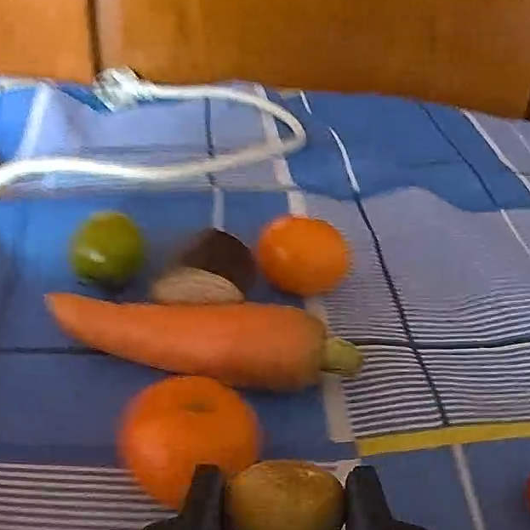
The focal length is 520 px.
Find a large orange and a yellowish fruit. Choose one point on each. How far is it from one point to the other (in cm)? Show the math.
Large orange: at (180, 424), depth: about 13.7 cm
Yellowish fruit: at (284, 508), depth: about 11.1 cm
Gap in the image plane: about 3.1 cm
Depth gap = 13.7 - 11.1 = 2.6 cm
Distance = sqrt(gap in the image plane^2 + depth gap^2) = sqrt(3.1^2 + 2.6^2) = 4.0 cm
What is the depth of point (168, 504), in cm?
14.2
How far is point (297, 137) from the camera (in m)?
0.31
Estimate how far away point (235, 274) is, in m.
0.19
